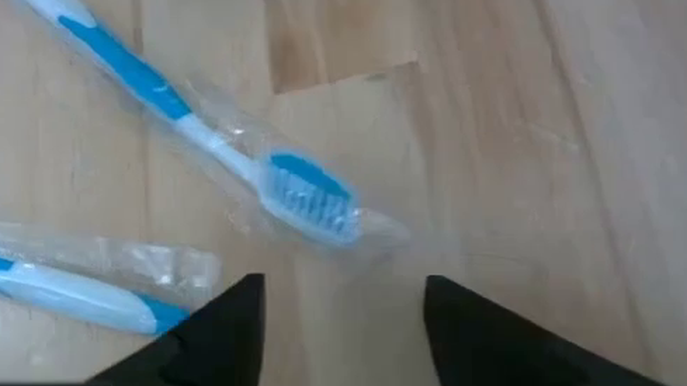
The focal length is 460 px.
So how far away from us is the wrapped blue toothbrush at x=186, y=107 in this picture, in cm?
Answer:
Looks like 14.1 cm.
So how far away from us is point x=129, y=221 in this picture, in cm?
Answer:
Looks like 13.5 cm.
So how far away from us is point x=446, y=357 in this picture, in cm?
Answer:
Looks like 9.2 cm.
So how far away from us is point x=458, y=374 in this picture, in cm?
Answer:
Looks like 8.7 cm.
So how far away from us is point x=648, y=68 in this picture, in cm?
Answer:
Looks like 12.2 cm.
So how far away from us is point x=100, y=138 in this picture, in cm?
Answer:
Looks like 14.4 cm.
